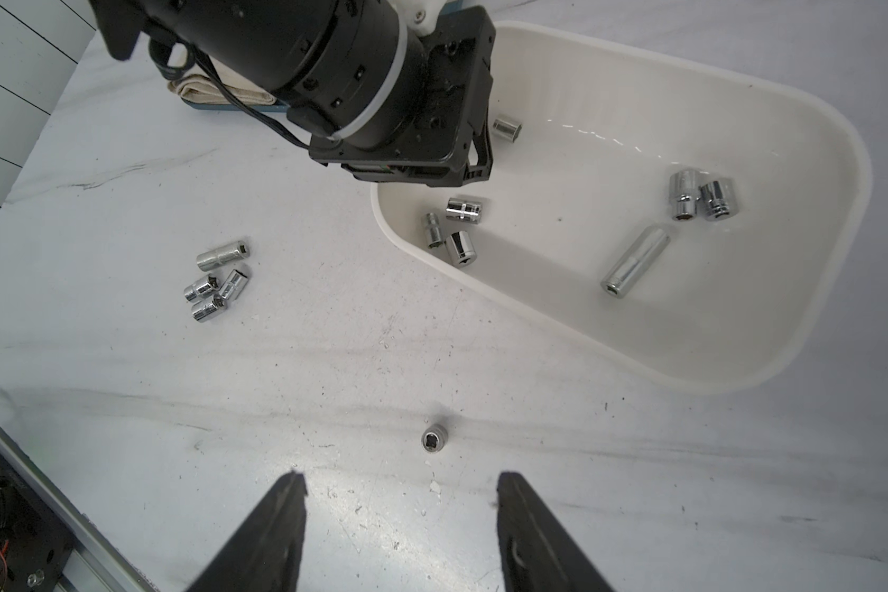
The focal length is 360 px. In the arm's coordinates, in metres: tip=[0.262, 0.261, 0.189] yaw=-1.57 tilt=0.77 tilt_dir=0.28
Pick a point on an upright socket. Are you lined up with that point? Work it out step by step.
Upright socket: pixel (436, 439)
Going straight down, the gripper lands at: (465, 431)
Offset right in the picture ≈ -0.019 m
Offset up in the picture ≈ -0.003 m
Picture right, in the arm's axes = (cos(yaw), sin(yaw)) = (cos(-1.57), sin(-1.57)) = (0.001, -1.000)
Picture up, in the arm's axes = (-sin(yaw), cos(yaw)) = (1.000, 0.001)
Move = offset right × picture right + offset up × picture up = -0.019 × (0.001, -1.000) + (-0.003) × (1.000, 0.001) = (-0.003, 0.019) m
Goal = tip + move = (0.262, 0.261) + (-0.003, 0.019) = (0.259, 0.280) m
Distance to move = √((-0.003)² + 0.019²) = 0.019 m
Lined up (within 0.02 m)? 0.019 < 0.02, so yes
